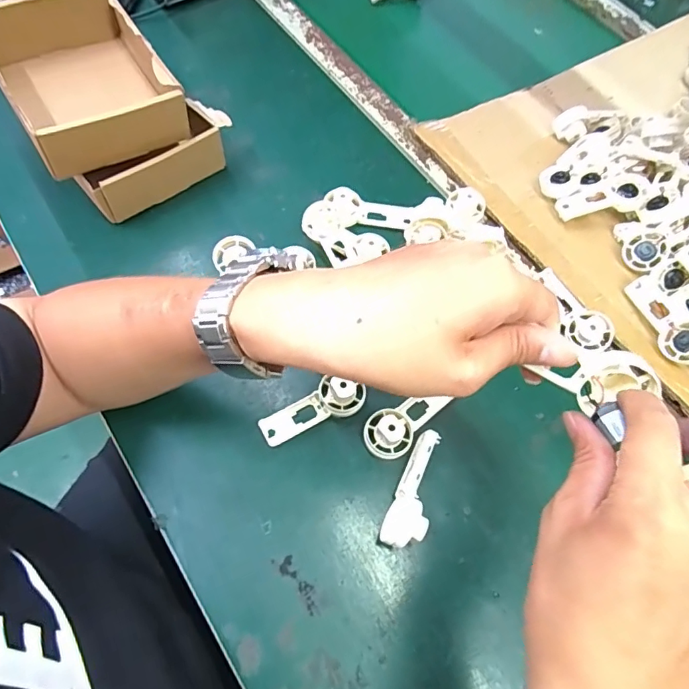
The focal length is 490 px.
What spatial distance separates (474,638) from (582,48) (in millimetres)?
780

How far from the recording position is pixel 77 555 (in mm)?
342

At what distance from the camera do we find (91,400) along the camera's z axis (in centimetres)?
35.7

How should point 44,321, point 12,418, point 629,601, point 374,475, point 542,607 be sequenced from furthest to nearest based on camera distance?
point 374,475 > point 44,321 > point 12,418 > point 542,607 > point 629,601

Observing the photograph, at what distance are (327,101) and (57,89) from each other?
28.5 cm

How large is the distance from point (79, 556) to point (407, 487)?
0.781 feet

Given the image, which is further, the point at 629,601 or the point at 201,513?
the point at 201,513

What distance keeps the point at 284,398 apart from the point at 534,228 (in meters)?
0.315

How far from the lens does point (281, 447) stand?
16.09 inches

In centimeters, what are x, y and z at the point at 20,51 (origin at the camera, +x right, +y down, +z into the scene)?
(-31.9, -28.8, 48.6)

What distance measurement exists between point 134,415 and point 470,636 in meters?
0.309

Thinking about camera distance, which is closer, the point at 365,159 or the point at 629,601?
the point at 629,601

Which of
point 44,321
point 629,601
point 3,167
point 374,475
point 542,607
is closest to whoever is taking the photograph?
point 629,601

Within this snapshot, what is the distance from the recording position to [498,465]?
0.419m

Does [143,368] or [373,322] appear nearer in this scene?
[373,322]

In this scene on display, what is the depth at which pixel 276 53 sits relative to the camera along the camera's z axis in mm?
613

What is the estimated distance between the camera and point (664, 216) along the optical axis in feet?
1.626

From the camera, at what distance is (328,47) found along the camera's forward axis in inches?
25.00

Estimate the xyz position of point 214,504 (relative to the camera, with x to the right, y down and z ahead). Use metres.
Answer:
(-0.102, 0.126, 0.388)

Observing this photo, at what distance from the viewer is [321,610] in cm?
35.9

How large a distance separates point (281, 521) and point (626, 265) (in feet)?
1.369

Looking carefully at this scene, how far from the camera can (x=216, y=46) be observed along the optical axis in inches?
24.18

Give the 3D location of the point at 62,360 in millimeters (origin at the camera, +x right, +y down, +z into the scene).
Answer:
(-187, 11, 327)
